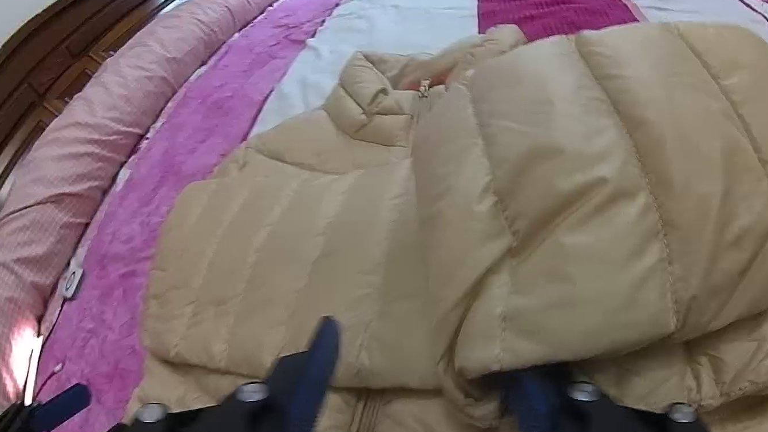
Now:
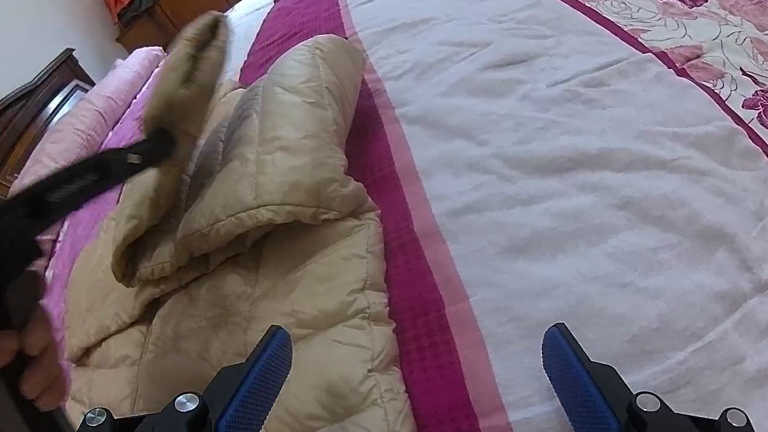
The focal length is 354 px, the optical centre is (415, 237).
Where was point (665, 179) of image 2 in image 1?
out of view
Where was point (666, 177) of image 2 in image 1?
out of view
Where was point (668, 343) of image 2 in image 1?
out of view
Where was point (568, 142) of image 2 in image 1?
out of view
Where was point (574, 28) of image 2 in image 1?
out of view
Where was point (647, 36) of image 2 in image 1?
out of view
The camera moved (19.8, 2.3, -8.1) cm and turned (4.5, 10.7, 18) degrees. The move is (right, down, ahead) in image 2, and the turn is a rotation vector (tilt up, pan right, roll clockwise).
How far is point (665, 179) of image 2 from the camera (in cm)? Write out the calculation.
Match in image 1: out of view, so can't triangulate
Estimated depth ≈ 14.9 cm
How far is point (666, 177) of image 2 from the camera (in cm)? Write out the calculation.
Match in image 1: out of view, so can't triangulate
Estimated depth ≈ 15.0 cm
